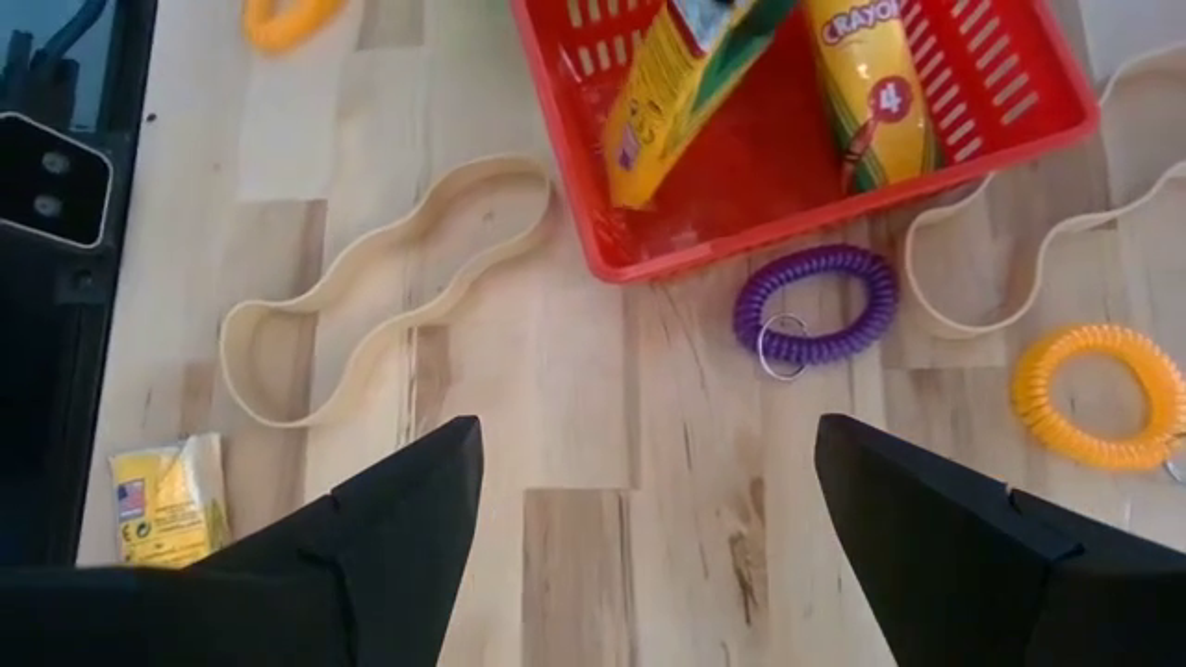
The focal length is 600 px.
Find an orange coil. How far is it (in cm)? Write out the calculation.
Location: (1138, 453)
Endpoints: (1098, 327), (1098, 465)
Size in the image = 465 - 327 = 138 px
Actual size ~ 4.8 cm
Depth = focal length * actual size / size in the image = 600 * 4.8 / 138 = 20.9 cm
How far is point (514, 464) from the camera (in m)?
0.226
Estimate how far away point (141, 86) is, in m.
0.275
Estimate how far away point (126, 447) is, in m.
0.244
